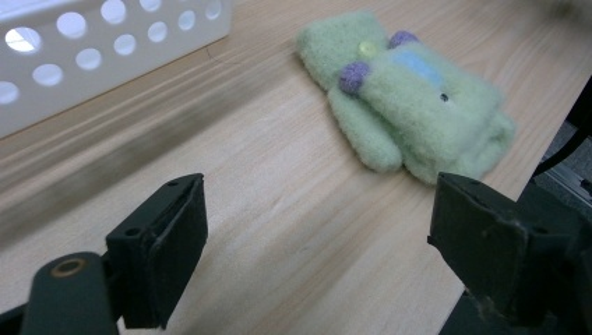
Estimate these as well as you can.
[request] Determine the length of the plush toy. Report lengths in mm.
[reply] 117
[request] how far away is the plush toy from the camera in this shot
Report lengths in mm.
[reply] 130
